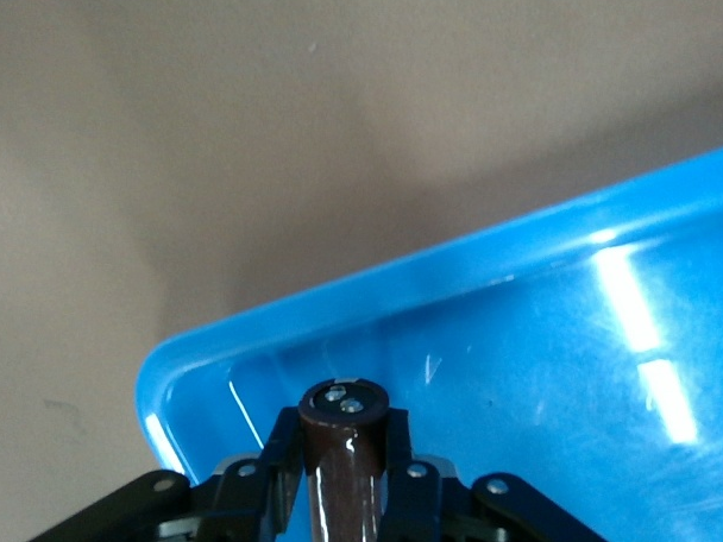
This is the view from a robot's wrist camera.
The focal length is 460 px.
The nearer to the camera, of point x=476, y=495 and point x=119, y=144, is point x=476, y=495.
Of point x=453, y=491 and point x=366, y=504, the one nearer the lens is point x=453, y=491.
Measured in 3D, the distance from point x=632, y=536 to point x=145, y=260 is 0.22 m.
Comparing point x=459, y=121 with point x=632, y=536, the nearer to the camera is point x=459, y=121.
Taking depth into account, point x=366, y=504 and point x=476, y=495 are 0.05 m apart.
Point x=145, y=260 lies at roughly 0.19 m from the camera.
The straight-line distance between point x=459, y=121 and point x=119, y=144 is 0.13 m.
